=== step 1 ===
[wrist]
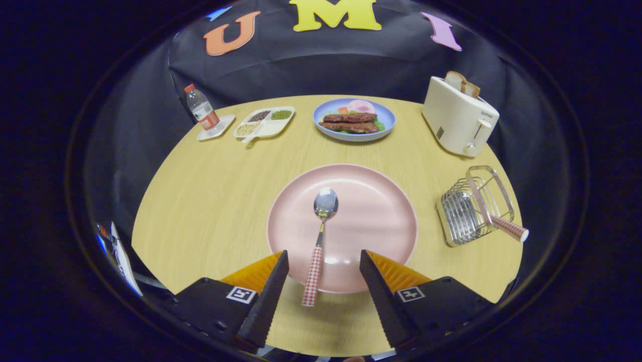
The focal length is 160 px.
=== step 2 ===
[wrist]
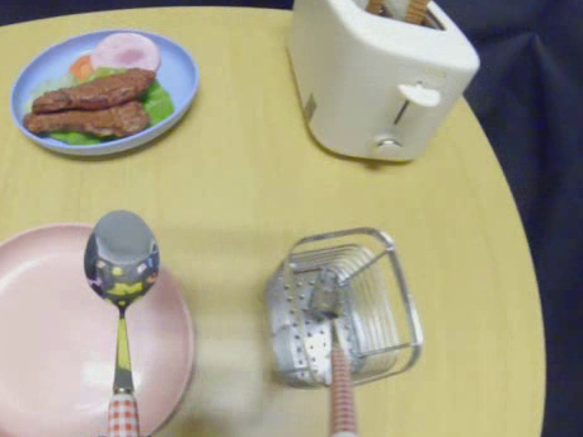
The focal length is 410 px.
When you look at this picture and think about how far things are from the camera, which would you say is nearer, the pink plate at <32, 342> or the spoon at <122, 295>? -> spoon
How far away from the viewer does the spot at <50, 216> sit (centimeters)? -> 31.5
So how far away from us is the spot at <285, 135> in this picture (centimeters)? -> 41.3
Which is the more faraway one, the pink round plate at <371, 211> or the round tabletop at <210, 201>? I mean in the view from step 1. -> round tabletop
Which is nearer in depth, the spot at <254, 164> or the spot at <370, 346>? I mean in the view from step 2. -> spot at <370, 346>
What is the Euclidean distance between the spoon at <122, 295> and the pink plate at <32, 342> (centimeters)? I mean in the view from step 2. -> 16.9
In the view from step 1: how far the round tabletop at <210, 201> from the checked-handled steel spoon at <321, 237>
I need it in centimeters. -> 23.7
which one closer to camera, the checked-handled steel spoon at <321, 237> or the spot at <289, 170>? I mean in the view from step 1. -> checked-handled steel spoon at <321, 237>
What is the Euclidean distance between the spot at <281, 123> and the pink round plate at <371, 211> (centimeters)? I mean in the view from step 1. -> 32.5
